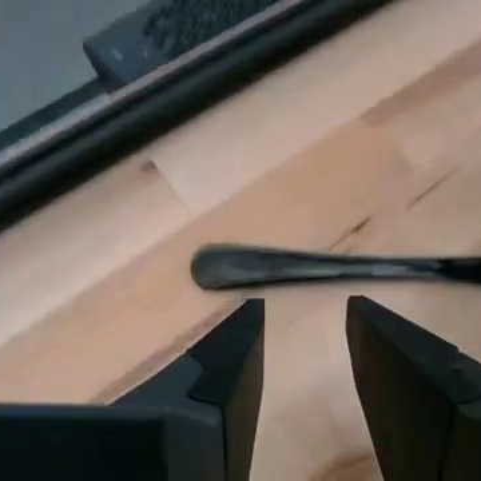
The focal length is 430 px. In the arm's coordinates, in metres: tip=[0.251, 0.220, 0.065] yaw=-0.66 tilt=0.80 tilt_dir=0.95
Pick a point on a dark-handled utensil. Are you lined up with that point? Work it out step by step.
Dark-handled utensil: at (227, 266)
Spot straight below the gripper: (300, 372)
Error right in the image ≈ -0.032 m
Error up in the image ≈ 0.047 m
Image right, in the arm's axes = (cos(yaw), sin(yaw)) = (cos(-0.66), sin(-0.66)) = (0.790, -0.613)
Image up, in the arm's axes = (-sin(yaw), cos(yaw)) = (0.613, 0.790)
Move = error right × image right + error up × image up = -0.032 × (0.790, -0.613) + 0.047 × (0.613, 0.790) = (0.004, 0.057) m
New position = tip + move = (0.251, 0.220) + (0.004, 0.057) = (0.255, 0.277) m
Length of the move = √(0.004² + 0.057²) = 0.057 m
Lined up (within 0.02 m)? 0.057 ≥ 0.02, so no
